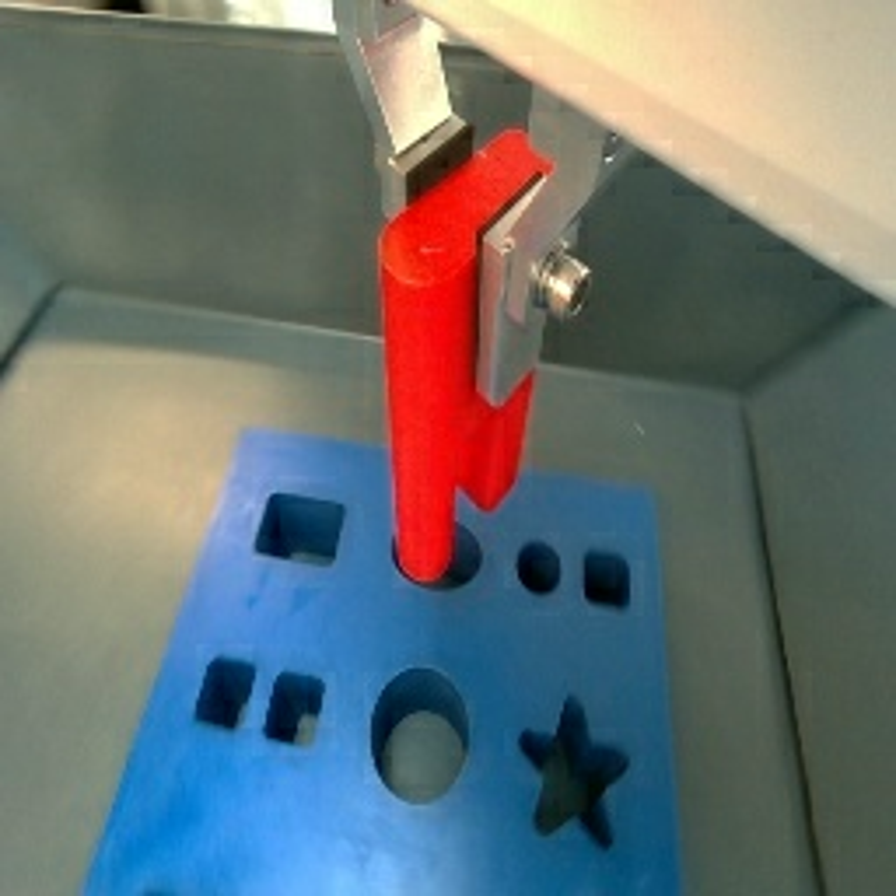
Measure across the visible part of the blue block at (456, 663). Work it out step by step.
Real span ~ 22.8 cm
Opposite edges: (166, 663), (663, 663)
Span in the image = 663 - 166 = 497 px
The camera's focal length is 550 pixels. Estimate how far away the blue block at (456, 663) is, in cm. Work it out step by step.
Depth = focal length * real span / span in the image = 550 * 22.8 / 497 = 25.2 cm
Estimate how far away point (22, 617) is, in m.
0.313
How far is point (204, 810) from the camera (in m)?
0.222
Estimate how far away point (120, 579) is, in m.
0.324
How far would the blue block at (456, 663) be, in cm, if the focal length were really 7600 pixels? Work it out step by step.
Depth = focal length * real span / span in the image = 7600 * 22.8 / 497 = 348.7 cm
